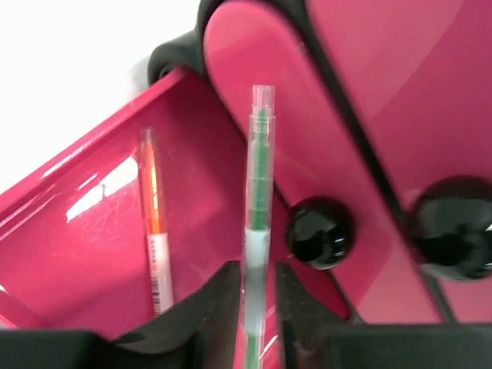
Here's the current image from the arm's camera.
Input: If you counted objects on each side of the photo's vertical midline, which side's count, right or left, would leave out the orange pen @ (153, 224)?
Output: right
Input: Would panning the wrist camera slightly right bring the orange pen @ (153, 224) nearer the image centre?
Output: no
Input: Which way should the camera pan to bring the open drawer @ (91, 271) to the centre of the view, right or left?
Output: left
